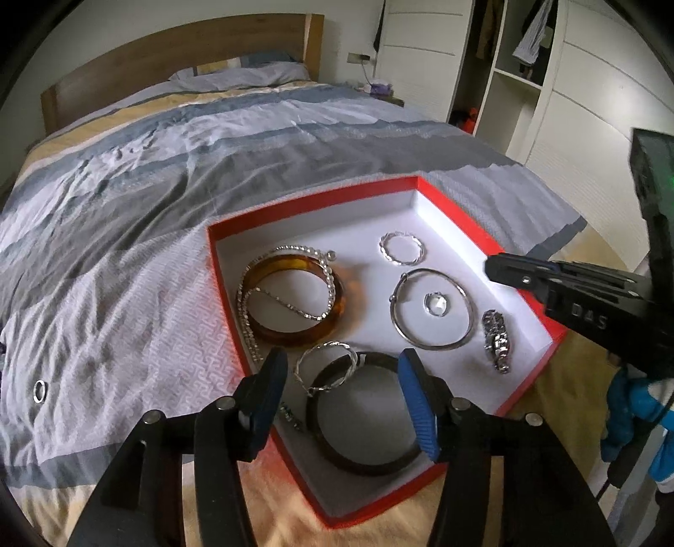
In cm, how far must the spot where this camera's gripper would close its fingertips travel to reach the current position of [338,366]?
2.5

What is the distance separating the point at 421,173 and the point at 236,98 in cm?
86.6

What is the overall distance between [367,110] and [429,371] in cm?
69.0

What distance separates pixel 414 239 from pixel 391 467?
0.625ft

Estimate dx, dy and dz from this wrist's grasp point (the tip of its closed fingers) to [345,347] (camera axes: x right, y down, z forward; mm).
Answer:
(2, 4, 32)

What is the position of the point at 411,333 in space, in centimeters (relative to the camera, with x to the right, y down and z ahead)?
(4.8, 3.3, 17.5)

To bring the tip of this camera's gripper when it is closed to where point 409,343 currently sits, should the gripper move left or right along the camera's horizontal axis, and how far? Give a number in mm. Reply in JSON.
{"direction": "right", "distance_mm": 46}

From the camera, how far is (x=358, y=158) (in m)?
0.335

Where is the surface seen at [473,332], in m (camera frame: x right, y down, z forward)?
(0.100, 0.035, 0.180)

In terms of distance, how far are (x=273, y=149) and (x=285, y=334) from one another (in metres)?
0.314

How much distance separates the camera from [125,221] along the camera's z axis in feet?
0.717

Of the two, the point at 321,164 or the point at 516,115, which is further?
the point at 516,115

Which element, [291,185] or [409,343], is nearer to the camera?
[409,343]

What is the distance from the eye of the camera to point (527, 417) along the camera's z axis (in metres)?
0.061

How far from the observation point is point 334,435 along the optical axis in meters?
0.128

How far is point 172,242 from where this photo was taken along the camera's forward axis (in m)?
0.206

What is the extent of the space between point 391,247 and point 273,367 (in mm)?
163

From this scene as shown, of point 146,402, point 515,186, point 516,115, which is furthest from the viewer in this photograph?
point 516,115

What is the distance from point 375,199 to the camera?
0.776 ft

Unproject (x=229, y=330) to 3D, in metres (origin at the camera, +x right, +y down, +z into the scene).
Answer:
(-0.058, 0.022, 0.123)

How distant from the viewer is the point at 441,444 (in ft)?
0.207

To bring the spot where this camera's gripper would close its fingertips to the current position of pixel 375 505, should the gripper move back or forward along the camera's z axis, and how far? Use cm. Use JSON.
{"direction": "back", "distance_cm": 4.7}

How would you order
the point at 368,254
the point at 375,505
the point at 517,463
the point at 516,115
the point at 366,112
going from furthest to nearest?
the point at 516,115
the point at 366,112
the point at 368,254
the point at 375,505
the point at 517,463

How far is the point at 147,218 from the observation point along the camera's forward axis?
0.731ft

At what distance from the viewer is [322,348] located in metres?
0.162

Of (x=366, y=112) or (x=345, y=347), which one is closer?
(x=345, y=347)

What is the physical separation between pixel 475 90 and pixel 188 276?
1754mm
